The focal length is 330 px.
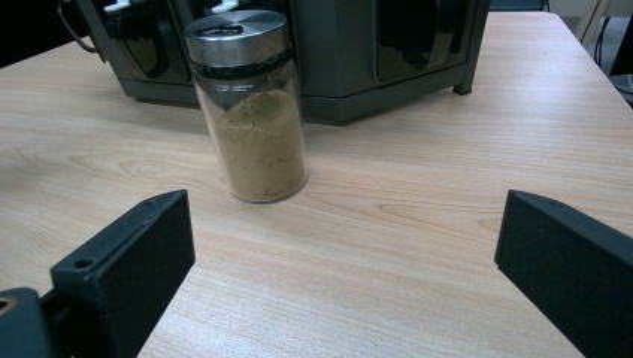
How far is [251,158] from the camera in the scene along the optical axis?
5.70 inches

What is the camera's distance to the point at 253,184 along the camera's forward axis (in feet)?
0.498

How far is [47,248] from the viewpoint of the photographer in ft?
0.479

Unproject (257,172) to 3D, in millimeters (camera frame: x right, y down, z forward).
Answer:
(-26, -4, 148)

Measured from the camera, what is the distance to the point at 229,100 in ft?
0.433

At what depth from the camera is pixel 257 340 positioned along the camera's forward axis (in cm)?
10.5

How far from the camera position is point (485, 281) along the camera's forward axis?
0.375 feet

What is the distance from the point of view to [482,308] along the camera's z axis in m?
0.107

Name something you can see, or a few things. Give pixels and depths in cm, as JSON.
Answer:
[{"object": "brown spice jar", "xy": [250, 105], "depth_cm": 13.3}]

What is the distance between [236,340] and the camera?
10.6 centimetres

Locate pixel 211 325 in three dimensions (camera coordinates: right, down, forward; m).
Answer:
(-0.035, 0.050, 0.110)
